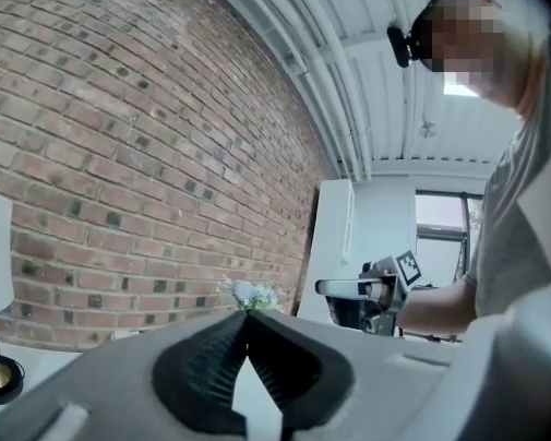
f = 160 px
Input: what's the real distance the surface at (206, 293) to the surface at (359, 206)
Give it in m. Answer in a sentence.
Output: Taking depth into account, the surface at (206, 293) and the surface at (359, 206) are 2.502 metres apart.
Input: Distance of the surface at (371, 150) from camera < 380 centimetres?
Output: yes
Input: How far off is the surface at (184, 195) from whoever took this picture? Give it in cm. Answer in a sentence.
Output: Measured from the camera, the surface at (184, 195) is 49.7 centimetres away.
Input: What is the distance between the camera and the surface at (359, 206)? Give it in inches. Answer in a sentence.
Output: The estimated depth of the surface at (359, 206) from the camera is 97.1 inches.
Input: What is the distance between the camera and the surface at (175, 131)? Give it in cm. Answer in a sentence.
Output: The z-distance from the camera to the surface at (175, 131) is 44.7 centimetres.
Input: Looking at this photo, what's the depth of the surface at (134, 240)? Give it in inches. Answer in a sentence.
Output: Looking through the camera, the surface at (134, 240) is about 14.2 inches away.
